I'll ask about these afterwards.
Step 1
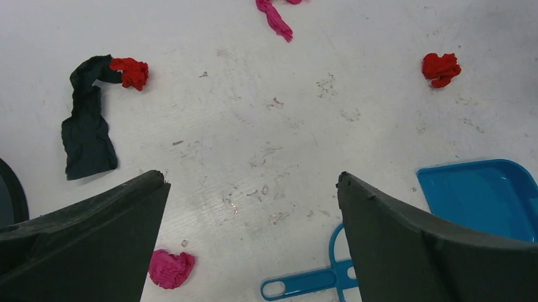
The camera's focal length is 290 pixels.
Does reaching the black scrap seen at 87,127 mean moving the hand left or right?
Left
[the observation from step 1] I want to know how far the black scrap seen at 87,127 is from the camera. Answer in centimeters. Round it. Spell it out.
Thirty-two centimetres
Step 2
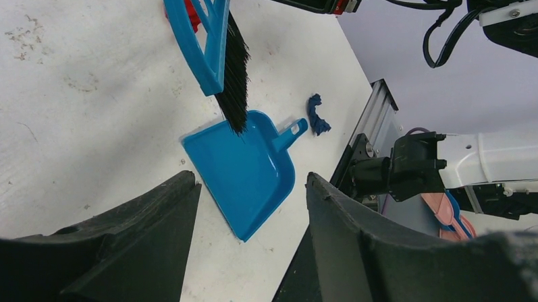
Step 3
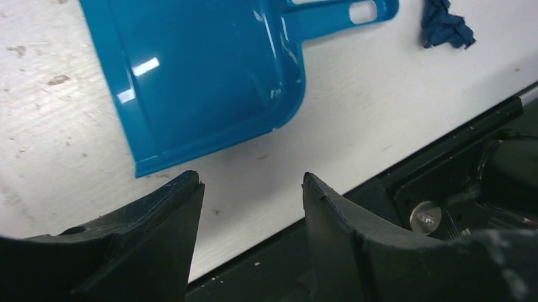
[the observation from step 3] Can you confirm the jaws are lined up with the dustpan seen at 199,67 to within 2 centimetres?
No
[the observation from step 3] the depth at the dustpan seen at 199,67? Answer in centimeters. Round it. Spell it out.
Eighteen centimetres
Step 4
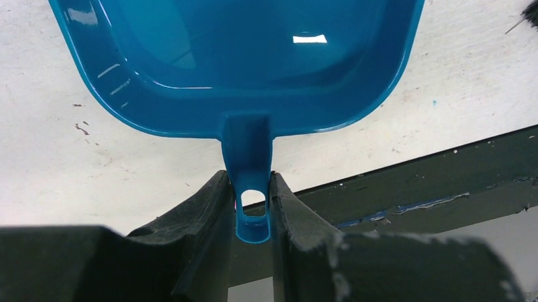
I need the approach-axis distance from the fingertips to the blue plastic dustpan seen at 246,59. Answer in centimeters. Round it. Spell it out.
Four centimetres
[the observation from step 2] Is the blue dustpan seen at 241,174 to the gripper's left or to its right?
Left
